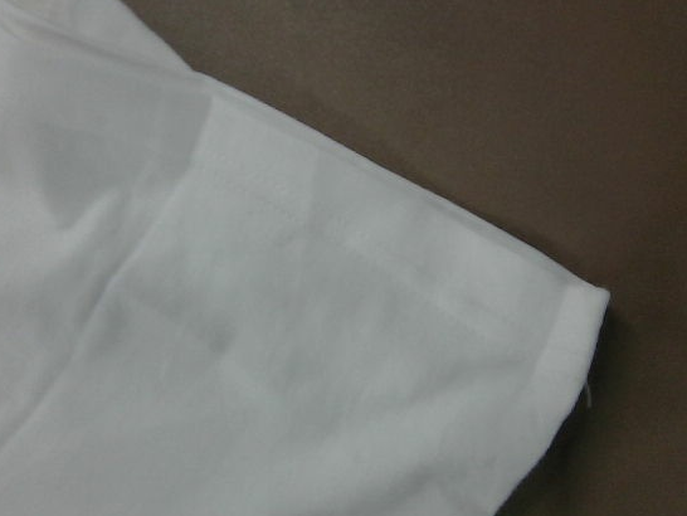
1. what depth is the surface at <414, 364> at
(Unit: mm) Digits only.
157
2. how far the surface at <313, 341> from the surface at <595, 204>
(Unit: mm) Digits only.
84
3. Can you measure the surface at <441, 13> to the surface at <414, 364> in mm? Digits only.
97
